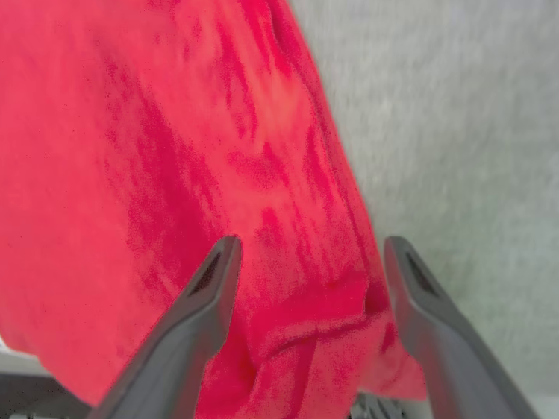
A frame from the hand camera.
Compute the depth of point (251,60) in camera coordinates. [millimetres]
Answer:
113 mm.
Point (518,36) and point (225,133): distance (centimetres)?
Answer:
Best guess: 8.9 cm.
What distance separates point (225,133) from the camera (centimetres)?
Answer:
Close to 12.0 cm.
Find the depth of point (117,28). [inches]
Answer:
Roughly 4.8 in from the viewpoint.
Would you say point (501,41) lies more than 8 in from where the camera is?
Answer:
no
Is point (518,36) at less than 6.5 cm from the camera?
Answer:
no
